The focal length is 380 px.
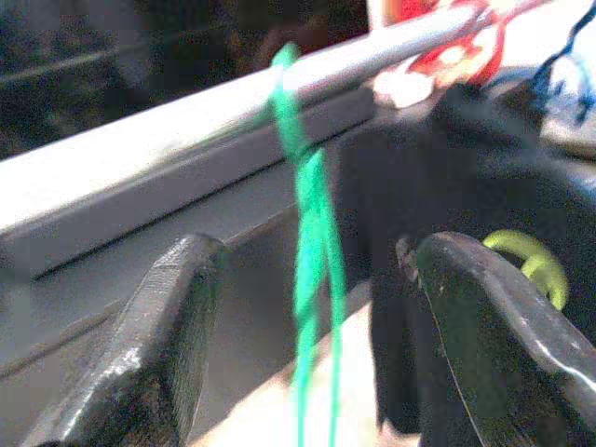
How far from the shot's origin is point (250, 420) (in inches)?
34.84

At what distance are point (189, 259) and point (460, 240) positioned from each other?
0.198 ft

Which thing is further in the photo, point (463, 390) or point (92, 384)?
point (463, 390)

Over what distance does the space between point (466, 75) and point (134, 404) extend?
3.580 feet

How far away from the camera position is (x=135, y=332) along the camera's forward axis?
0.194ft

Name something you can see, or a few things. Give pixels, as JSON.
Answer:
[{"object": "green hanger", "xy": [311, 243]}]

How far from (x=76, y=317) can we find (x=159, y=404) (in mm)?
524

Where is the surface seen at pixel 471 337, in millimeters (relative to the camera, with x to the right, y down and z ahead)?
(34, 23, 75)

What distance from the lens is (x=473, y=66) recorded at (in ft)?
3.175

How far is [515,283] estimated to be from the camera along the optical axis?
2.73 inches

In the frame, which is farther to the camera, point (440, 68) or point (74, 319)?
point (440, 68)

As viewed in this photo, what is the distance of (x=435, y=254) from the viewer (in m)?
0.092

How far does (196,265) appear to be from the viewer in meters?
0.076

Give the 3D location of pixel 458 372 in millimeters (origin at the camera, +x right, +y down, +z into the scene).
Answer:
(34, 33, 83)

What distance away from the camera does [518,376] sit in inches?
2.42

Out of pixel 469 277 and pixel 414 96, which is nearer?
pixel 469 277

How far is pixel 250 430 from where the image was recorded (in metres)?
0.865
